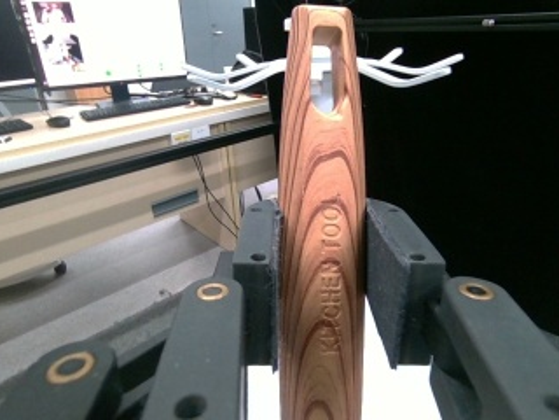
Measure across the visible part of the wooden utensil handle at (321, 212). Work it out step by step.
Actual size ≈ 2.3 cm
Endpoints: (280, 212), (364, 212)
Apparent size = 364 - 280 = 84 px
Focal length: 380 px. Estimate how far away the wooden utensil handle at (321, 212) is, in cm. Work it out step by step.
Distance = focal length · actual size / apparent size = 380 · 2.3 / 84 = 10.4 cm
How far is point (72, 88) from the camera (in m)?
1.622
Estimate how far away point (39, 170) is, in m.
1.256
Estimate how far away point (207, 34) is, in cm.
456.6
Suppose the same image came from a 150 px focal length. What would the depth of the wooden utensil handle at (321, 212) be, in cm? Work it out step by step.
Distance = focal length · actual size / apparent size = 150 · 2.3 / 84 = 4.1 cm
